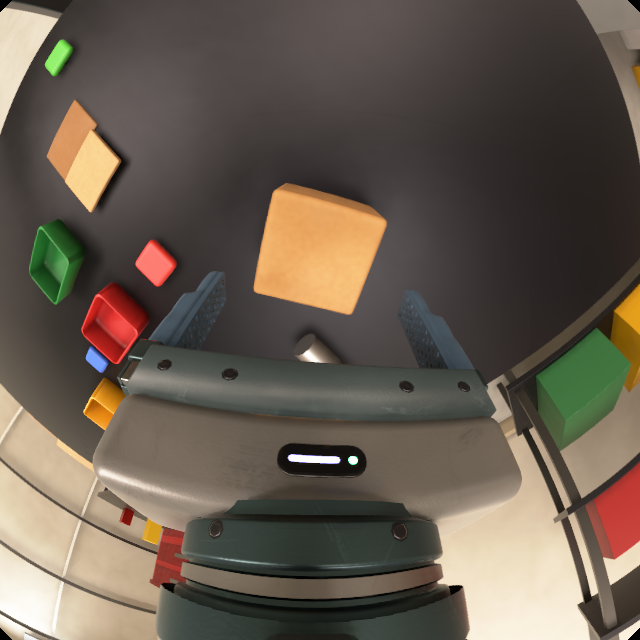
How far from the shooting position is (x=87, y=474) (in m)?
2.057

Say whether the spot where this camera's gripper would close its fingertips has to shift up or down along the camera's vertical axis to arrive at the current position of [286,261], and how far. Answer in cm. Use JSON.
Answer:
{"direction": "up", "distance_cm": 2.5}

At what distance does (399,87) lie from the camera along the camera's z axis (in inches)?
6.13

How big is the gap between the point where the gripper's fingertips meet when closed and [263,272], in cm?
4.8

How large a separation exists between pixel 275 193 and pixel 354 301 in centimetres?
9.8

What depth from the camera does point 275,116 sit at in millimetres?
173

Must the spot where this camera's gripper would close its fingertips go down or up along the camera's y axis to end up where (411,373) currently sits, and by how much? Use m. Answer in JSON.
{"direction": "down", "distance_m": 0.033}

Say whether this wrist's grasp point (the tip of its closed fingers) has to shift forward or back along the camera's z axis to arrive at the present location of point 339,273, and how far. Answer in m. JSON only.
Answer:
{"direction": "forward", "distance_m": 0.026}

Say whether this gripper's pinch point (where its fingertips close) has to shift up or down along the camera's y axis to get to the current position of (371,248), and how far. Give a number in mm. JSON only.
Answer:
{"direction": "up", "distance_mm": 33}

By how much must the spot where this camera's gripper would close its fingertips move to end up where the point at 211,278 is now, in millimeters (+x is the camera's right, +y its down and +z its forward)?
(-59, -8, -20)

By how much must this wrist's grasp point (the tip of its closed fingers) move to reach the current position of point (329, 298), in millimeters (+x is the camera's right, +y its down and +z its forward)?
(10, 0, 37)

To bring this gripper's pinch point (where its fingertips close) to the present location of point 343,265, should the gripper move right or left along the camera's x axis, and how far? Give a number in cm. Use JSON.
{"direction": "right", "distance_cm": 2.0}

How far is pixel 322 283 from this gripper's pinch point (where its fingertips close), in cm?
3.2

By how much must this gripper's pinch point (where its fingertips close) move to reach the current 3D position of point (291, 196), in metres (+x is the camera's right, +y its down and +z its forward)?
(-0.015, -0.063, -0.004)

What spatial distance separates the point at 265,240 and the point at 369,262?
74mm

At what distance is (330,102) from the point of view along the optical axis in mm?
166

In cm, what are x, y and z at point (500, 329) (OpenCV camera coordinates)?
(23.4, 1.2, 29.2)

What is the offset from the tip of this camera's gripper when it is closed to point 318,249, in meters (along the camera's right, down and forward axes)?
(0.002, -0.032, 0.016)

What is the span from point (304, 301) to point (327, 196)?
82mm

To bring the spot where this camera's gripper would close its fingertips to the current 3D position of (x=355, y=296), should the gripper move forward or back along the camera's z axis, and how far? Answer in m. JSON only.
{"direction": "forward", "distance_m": 0.036}
